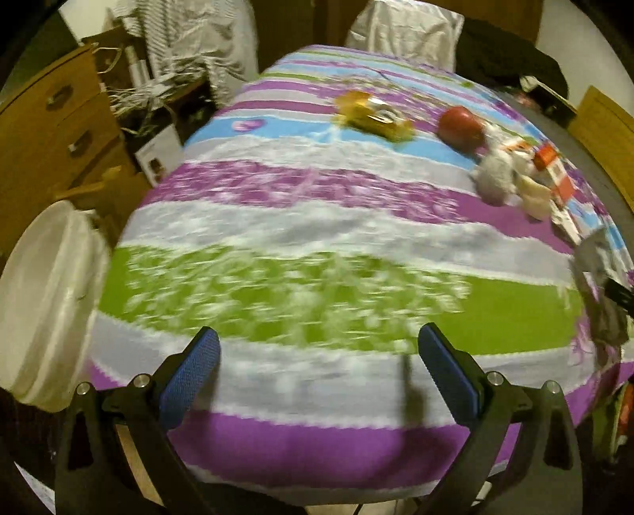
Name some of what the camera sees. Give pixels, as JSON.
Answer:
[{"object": "wooden dresser", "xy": [48, 131]}, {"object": "white bucket", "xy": [44, 297]}]

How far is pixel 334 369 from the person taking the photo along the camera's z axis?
0.394ft

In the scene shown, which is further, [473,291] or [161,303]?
[473,291]

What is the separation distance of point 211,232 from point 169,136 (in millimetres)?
976

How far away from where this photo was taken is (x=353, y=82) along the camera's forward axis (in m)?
0.430

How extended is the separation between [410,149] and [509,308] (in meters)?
0.218

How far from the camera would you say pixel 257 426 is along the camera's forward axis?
0.102 metres

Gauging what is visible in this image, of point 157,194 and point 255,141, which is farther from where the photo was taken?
point 255,141

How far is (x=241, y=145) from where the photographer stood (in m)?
0.245

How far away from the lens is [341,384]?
0.383 feet

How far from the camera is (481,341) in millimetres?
130

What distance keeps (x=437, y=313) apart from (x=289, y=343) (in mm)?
94

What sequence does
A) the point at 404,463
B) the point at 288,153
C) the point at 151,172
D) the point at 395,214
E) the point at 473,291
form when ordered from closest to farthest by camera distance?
the point at 404,463, the point at 473,291, the point at 395,214, the point at 288,153, the point at 151,172

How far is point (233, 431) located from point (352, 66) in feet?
2.709

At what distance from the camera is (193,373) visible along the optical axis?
0.264 feet

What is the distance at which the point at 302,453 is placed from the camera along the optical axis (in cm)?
9.7

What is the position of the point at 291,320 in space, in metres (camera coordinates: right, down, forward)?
(-0.016, 0.032, 0.132)

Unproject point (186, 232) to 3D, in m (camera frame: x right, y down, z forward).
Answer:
(-0.102, -0.023, 0.166)
